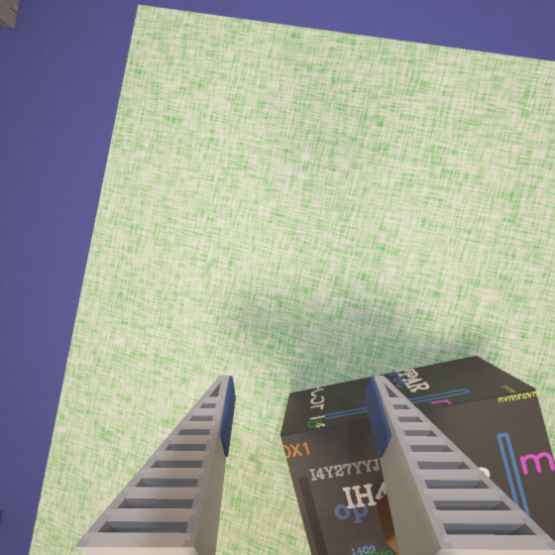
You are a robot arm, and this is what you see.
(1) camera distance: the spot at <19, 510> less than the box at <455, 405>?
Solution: No
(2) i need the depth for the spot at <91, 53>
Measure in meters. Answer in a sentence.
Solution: Seen from the camera, the spot at <91, 53> lies at a depth of 1.038 m.
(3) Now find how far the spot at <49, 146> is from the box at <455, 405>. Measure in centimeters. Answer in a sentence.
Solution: The actual distance between the box at <455, 405> and the spot at <49, 146> is close to 142.3 cm.
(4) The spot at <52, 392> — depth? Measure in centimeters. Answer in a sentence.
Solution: The estimated depth of the spot at <52, 392> from the camera is 110.6 cm.
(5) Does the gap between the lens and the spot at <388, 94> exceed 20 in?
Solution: No
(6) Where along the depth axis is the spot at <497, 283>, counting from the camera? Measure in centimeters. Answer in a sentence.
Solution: Looking through the camera, the spot at <497, 283> is about 19.5 cm away.
